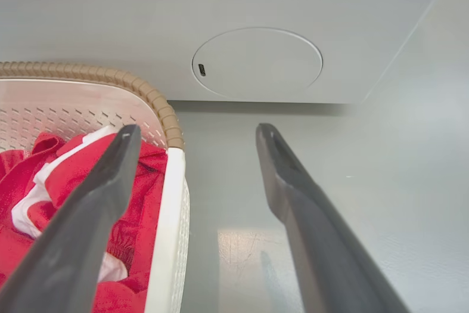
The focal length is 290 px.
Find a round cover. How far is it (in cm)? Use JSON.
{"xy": [256, 63], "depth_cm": 28.4}
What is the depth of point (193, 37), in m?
0.257
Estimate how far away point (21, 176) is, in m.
0.263
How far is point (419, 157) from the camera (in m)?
0.298
